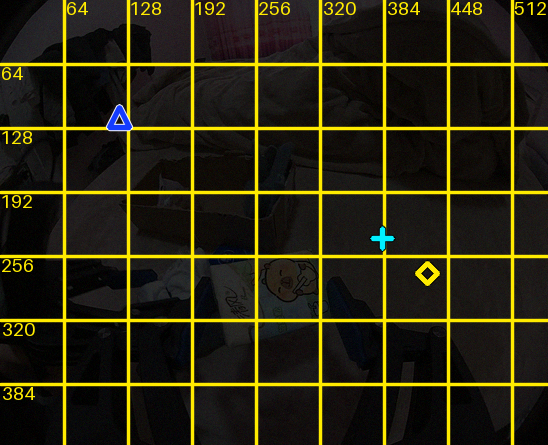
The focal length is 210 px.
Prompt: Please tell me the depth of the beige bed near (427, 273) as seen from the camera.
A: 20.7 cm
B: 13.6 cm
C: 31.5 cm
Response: A

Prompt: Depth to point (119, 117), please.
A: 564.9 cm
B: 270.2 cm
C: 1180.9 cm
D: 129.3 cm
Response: D

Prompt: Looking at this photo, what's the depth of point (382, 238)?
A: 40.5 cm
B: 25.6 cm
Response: B

